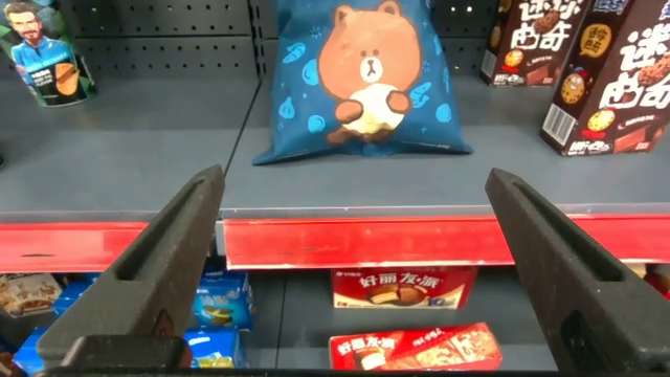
**I'd like to know the distance between pixel (389,192) and the blue bag seen at (360,78).**
They're about 9.5 cm apart.

**Quick one: the blue bag seen at (360,78) or pixel (187,225), which is farther out from the camera?**
The blue bag seen at (360,78) is the more distant one.

**What's the straight distance from pixel (102,249) over to pixel (474,209)?**
About 29.9 cm.

**Find the depth of pixel (598,60).**
It's about 27.9 cm away.

**Pixel (265,316) and pixel (474,209): which of them is farther from the lens?**
That would be pixel (265,316).

**how far between pixel (38,244) and pixel (187,225)**
Best guess: 26.7 cm.

**Pixel (102,249) is how far from the camera?**
About 27.4 cm from the camera.

